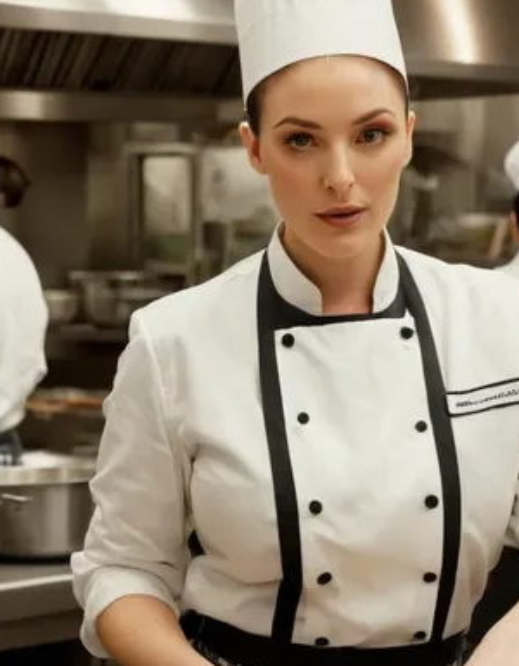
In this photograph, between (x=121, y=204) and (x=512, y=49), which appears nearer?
(x=512, y=49)

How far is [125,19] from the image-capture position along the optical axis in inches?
133

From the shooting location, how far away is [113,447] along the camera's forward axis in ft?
6.26

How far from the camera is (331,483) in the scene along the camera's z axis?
1.85 metres

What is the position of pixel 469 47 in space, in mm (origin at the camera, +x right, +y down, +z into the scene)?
(521, -708, 4156)

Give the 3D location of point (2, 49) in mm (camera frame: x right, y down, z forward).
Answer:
(-638, -705, 4167)

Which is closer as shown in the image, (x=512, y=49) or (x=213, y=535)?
(x=213, y=535)

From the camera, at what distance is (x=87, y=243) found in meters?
5.27

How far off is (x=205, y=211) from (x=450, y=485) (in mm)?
3482

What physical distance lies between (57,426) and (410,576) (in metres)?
3.23

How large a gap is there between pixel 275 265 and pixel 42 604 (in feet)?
4.97

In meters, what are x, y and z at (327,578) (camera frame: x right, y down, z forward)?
(0.08, 0.27, 1.86)

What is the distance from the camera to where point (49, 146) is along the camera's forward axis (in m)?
5.19

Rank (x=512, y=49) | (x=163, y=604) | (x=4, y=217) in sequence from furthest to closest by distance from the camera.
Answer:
(x=4, y=217) → (x=512, y=49) → (x=163, y=604)

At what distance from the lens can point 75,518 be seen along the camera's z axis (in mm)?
3414

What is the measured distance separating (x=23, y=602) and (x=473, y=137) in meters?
2.82

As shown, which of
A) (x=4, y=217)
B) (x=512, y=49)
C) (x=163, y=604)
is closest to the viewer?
(x=163, y=604)

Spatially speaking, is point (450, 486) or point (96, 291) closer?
point (450, 486)

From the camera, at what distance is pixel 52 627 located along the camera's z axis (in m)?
3.32

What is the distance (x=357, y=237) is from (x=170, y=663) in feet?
1.61

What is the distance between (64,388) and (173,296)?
327cm

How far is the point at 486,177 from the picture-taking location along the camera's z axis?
5.53 metres

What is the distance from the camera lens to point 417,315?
77.0 inches
